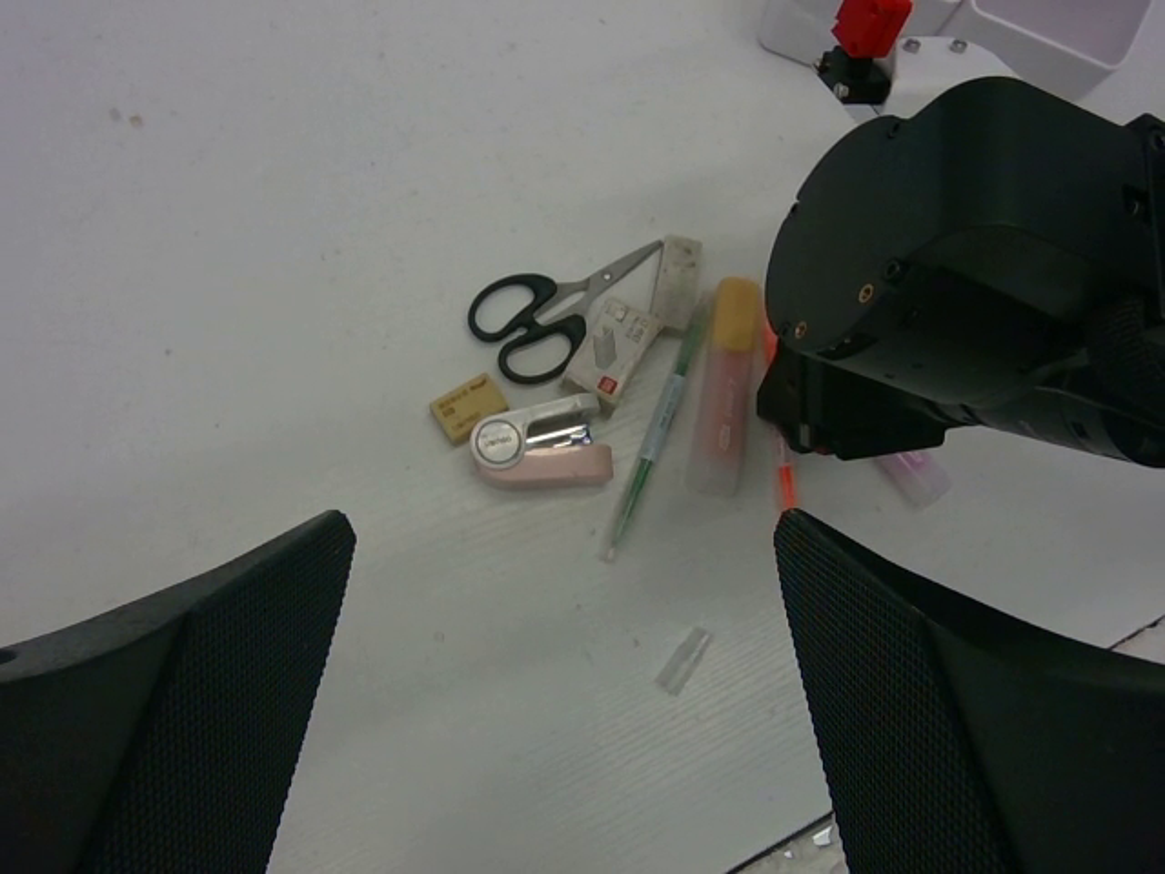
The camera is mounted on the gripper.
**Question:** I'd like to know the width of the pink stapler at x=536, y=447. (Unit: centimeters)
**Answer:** About 3.8 cm.

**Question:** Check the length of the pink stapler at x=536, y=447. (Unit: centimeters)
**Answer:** About 5.5 cm.

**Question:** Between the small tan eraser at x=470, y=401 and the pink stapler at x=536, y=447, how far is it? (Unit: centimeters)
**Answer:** About 4.1 cm.

